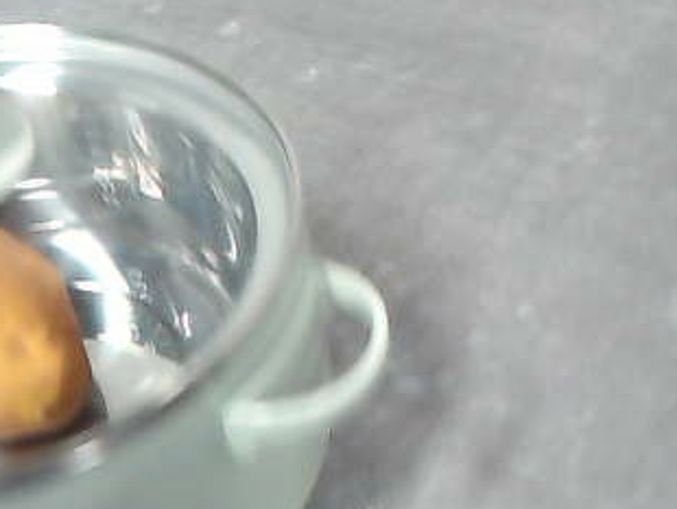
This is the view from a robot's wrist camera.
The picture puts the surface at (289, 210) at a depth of 34 centimeters.
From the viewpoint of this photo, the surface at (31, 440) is 36 centimeters away.
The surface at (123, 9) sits 73 centimeters from the camera.
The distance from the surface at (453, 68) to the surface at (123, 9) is 25 centimeters.
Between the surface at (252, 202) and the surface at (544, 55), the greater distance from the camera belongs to the surface at (544, 55).
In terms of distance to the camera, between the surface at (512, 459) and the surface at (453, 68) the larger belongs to the surface at (453, 68).
